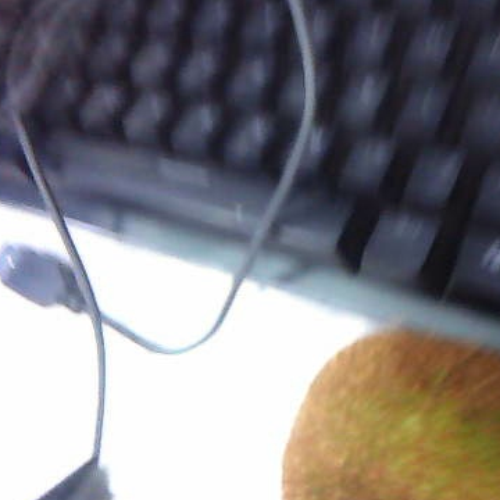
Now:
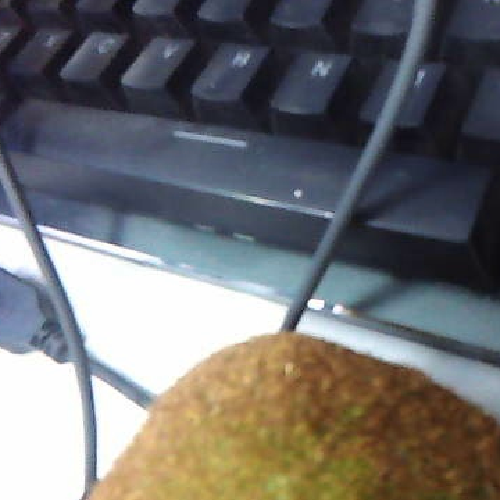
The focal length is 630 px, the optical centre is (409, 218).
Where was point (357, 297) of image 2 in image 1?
[279, 275]
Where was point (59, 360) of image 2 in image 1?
[77, 311]
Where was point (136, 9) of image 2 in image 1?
[133, 68]
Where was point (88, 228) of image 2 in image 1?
[98, 220]
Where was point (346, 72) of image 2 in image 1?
[273, 131]
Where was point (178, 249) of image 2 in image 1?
[161, 238]
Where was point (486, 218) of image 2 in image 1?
[349, 231]
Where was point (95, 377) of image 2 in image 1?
[102, 322]
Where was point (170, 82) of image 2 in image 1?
[155, 125]
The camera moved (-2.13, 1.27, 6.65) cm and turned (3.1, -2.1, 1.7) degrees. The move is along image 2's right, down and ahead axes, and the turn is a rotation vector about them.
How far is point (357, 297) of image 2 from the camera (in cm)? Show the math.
Same point in image 1: (279, 275)
Lens distortion: small
Without the rotation = (279, 275) rotated by (-3.1, 2.1, -1.7) degrees = (304, 313)
Shift in x = 304 - 357 = -53 px
Pixels from centre = 304 - 409 = -105 px
Depth = (focal length * move right - pixels from centre * move ahead) / shift = (630 * (-2.13) - (-105) * 6.65) / (-53) = (-1341.9 - (-698.25)) / (-53) = -643.65 / (-53) = 12.1 cm
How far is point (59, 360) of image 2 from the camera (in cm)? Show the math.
Same point in image 1: (77, 311)
Lens distortion: small
Without the rotation = (77, 311) rotated by (-3.1, 2.1, -1.7) degrees = (106, 354)
Shift in x = 106 - 59 = 47 px
Pixels from centre = 106 - 409 = -303 px
Depth = (focal length * move right - pixels from centre * move ahead) / shift = (630 * (-2.13) - (-303) * 6.65) / 47 = (-1341.9 - (-2014.95)) / 47 = 673.05 / 47 = 14.3 cm
